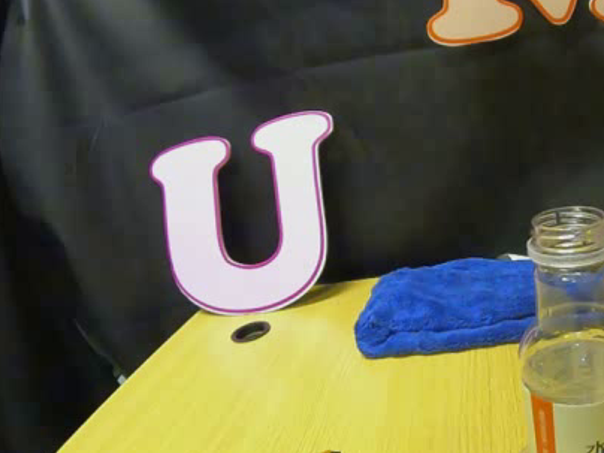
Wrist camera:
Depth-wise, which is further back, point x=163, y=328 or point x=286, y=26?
Point x=163, y=328.
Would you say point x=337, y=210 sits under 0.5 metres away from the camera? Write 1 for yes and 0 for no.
0
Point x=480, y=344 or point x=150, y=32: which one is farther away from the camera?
Point x=150, y=32.
